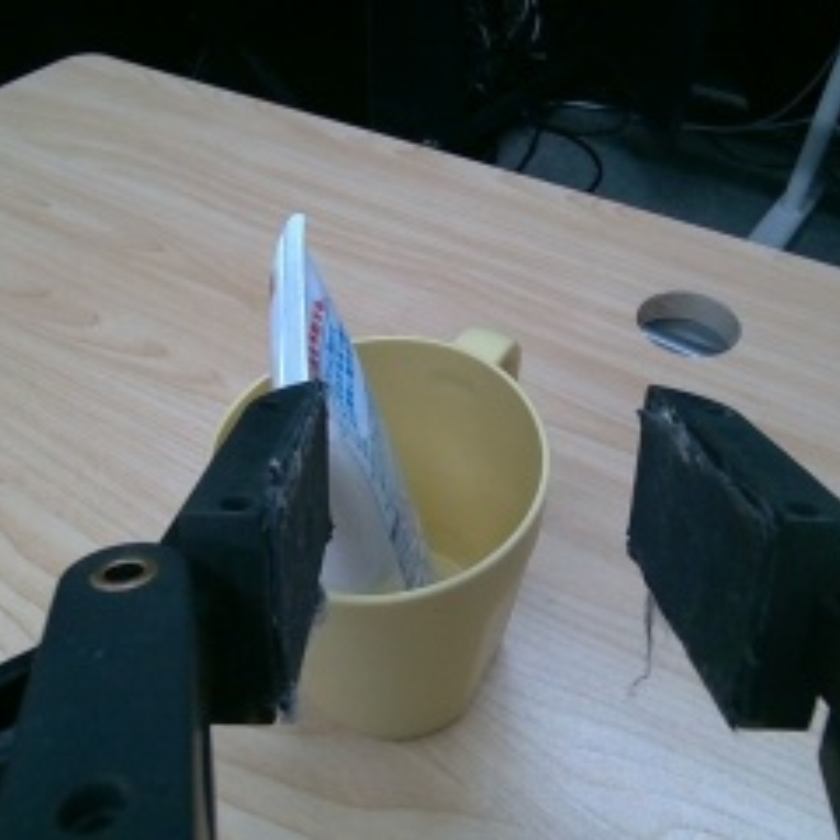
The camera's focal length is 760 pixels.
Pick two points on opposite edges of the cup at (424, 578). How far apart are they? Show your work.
Real size ≈ 12.6 cm
Endpoints: (397, 736), (467, 329)
Size in the image = √((467 − 397)² + (736 − 329)²) = 413 px
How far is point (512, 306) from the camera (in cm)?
38.7
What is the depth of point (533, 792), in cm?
22.9
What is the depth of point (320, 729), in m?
0.24
